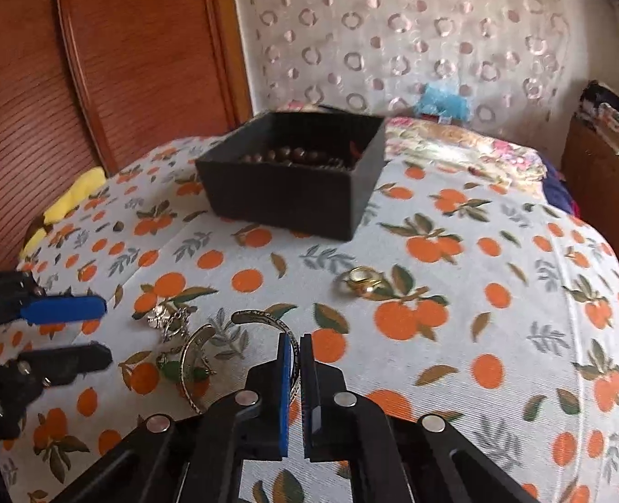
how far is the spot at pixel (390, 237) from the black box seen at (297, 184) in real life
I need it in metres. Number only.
0.078

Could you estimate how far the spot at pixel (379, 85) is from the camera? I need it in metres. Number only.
1.715

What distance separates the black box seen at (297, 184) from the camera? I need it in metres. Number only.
0.183

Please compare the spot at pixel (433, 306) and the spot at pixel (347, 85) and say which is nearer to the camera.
spot at pixel (433, 306)

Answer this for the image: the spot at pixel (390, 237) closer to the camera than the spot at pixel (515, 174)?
Yes.

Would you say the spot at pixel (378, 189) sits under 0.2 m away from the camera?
No.

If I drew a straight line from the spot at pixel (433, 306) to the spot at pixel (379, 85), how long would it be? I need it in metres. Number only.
2.023

